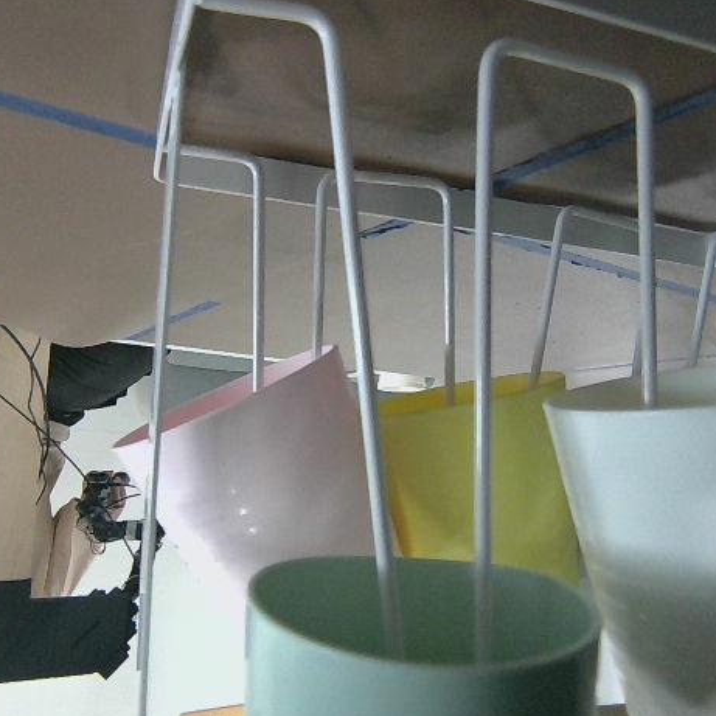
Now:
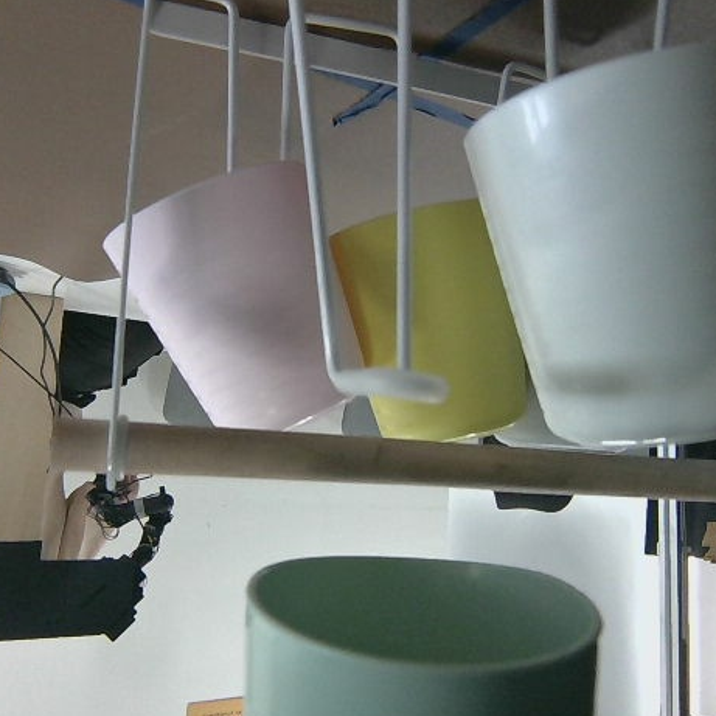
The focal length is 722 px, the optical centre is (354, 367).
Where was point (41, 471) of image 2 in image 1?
[29, 506]
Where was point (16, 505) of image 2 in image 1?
[4, 543]
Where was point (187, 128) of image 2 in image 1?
[195, 239]
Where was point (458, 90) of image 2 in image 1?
[508, 227]
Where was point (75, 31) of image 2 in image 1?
[72, 167]
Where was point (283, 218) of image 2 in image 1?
[325, 432]
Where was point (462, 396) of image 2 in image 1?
hidden
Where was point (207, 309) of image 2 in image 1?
[237, 543]
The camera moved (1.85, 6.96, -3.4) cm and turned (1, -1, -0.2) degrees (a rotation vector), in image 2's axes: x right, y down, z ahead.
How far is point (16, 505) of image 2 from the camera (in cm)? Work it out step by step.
In image 1: (4, 543)
Lens distortion: small
Without the rotation = (4, 543) rotated by (-1, 1, 0.2) degrees = (17, 554)
Shift in y = 554 - 505 = 49 px
Pixels from centre = 554 - 367 = 187 px
Depth = (focal length * move down - pixels from centre * move ahead) / shift = (722 * 6.96 - 187 * (-3.4)) / 49 = (5025.12 - (-635.8)) / 49 = 5660.92 / 49 = 115.5 cm
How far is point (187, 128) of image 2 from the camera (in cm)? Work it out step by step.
In image 1: (195, 239)
Lens distortion: small
Without the rotation = (195, 239) rotated by (-1, 1, 0.2) degrees = (209, 252)
Shift in y = 252 - 128 = 124 px
Pixels from centre = 252 - 367 = -115 px
Depth = (focal length * move down - pixels from centre * move ahead) / shift = (722 * 6.96 - (-115) * (-3.4)) / 124 = (5025.12 - 391) / 124 = 4634.12 / 124 = 37.4 cm
